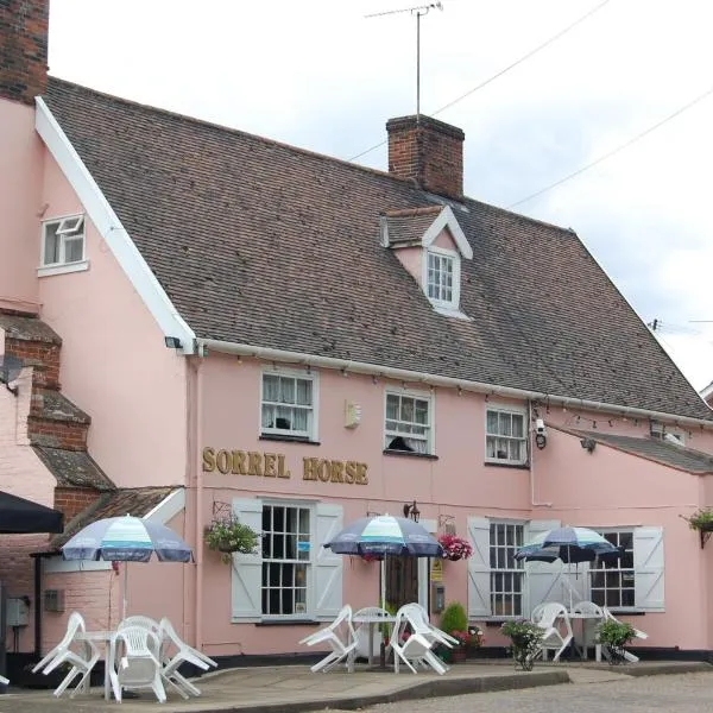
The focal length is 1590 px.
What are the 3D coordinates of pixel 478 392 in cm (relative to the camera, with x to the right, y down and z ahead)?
(200, 59, 2602)

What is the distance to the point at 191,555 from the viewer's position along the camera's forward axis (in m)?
19.5

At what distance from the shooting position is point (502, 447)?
26.8 m

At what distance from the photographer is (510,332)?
28.2 meters

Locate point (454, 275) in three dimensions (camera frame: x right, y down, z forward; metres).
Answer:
(1.71, -1.42, 27.70)

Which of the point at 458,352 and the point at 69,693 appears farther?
the point at 458,352

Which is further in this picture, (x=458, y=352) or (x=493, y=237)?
(x=493, y=237)

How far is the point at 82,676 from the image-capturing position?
1973 centimetres

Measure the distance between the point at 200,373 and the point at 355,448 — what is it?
11.0 ft

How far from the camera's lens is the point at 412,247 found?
27.1 meters

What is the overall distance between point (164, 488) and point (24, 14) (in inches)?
296

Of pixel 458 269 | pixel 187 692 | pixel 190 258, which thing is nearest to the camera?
pixel 187 692

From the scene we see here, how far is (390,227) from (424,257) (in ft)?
3.09

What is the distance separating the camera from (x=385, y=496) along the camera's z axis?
2422 cm

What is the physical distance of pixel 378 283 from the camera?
2614cm

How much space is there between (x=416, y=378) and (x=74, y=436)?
5.45 m

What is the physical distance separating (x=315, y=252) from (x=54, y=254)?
171 inches

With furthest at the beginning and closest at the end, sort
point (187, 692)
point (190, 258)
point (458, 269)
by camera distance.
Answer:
1. point (458, 269)
2. point (190, 258)
3. point (187, 692)

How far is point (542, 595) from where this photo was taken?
26625 mm

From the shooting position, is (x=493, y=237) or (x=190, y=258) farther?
(x=493, y=237)

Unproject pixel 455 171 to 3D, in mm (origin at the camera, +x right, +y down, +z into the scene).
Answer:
(1994, -3713, 31875)

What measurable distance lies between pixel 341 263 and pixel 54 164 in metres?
5.08

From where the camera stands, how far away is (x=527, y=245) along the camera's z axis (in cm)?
3241
